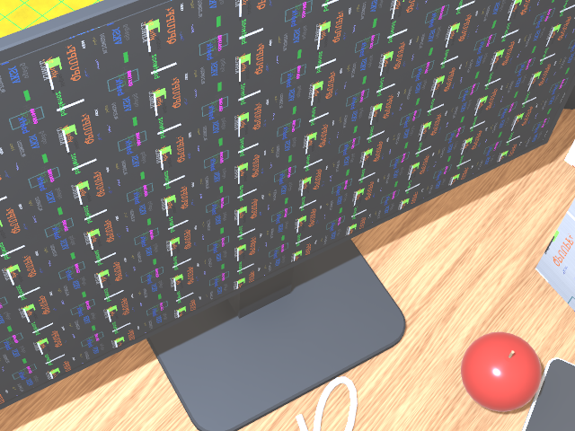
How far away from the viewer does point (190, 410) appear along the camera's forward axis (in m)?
0.828

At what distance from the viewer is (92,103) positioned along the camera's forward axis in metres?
0.518

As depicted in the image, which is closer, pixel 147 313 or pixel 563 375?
pixel 147 313

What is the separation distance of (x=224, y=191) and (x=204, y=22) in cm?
17.4

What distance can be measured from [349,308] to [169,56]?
0.426 m

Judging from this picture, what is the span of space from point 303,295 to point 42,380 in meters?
0.261

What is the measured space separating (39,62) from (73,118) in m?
0.053

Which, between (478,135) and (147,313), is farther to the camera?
(478,135)

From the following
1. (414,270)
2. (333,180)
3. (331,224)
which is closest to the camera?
(333,180)

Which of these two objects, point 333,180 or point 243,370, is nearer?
point 333,180

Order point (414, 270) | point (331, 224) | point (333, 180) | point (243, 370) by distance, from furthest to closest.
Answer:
point (414, 270) > point (243, 370) > point (331, 224) > point (333, 180)

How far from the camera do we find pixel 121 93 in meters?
0.524

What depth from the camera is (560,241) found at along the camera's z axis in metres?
0.874

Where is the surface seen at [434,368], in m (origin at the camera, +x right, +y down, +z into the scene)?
(0.135, 0.140, 0.871)

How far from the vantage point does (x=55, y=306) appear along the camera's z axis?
665 millimetres

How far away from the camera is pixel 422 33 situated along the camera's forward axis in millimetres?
639

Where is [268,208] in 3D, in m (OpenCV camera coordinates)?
(-0.015, -0.005, 0.718)

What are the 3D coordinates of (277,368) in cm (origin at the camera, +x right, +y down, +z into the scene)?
(-0.9, 13.7, 85.3)

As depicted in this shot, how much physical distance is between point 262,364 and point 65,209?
1.072 ft

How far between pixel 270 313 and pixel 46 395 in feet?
0.699

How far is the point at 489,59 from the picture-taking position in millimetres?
718

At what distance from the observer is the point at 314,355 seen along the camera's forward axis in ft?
2.828

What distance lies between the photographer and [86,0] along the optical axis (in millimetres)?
1993
